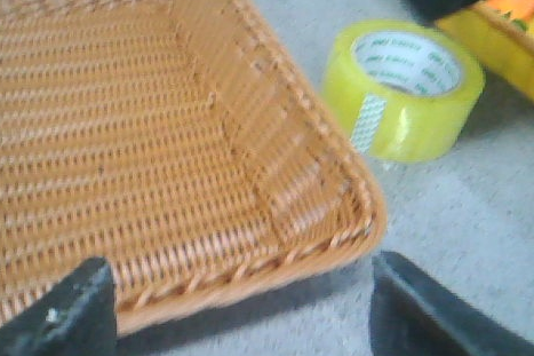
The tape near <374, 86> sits twenty-nine centimetres from the gripper's fingertips.
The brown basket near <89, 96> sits thirty centimetres from the gripper's fingertips.
